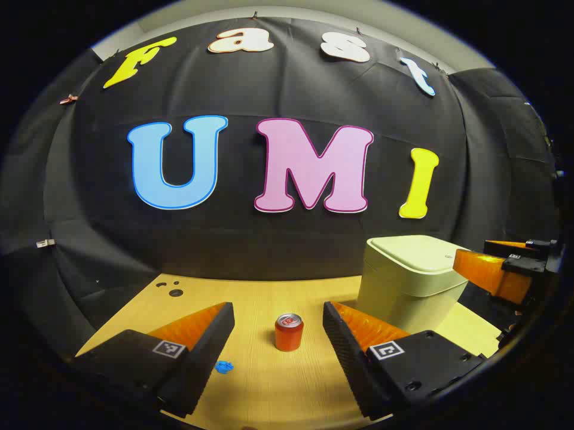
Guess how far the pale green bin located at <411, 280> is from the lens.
Around 21.1 cm
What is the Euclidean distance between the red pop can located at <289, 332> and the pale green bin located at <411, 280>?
Around 26.3 cm
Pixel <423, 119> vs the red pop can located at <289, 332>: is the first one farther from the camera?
Yep
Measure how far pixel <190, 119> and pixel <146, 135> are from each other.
Around 15.8 cm
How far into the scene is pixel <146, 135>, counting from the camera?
Around 42.9 cm
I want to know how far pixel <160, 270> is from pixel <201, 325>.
Around 68.8 cm
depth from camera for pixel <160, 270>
Around 60.6 cm
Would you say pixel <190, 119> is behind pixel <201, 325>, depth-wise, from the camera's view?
Yep
